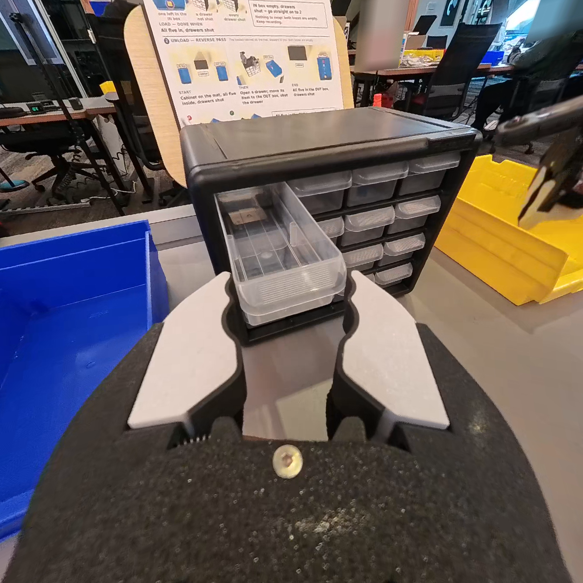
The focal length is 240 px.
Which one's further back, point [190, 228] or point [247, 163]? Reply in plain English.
The farther one is point [190, 228].

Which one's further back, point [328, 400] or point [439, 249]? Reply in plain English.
The farther one is point [439, 249].

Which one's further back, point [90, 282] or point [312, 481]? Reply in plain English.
The farther one is point [90, 282].

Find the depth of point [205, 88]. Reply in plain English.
I'd say 36.1 cm.

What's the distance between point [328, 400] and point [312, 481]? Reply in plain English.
They're about 23.7 cm apart.

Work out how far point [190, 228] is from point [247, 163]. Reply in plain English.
Approximately 40.2 cm.

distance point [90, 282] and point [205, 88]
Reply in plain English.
I'd say 33.5 cm.

